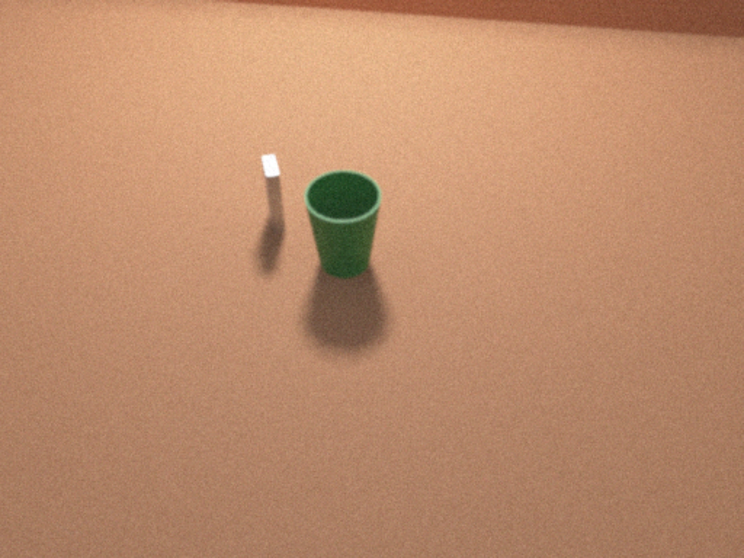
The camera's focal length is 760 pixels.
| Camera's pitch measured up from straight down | 41° |
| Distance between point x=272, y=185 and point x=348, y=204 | 88 mm |
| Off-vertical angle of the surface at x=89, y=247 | 90° |
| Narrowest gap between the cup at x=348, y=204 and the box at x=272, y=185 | 46 mm |
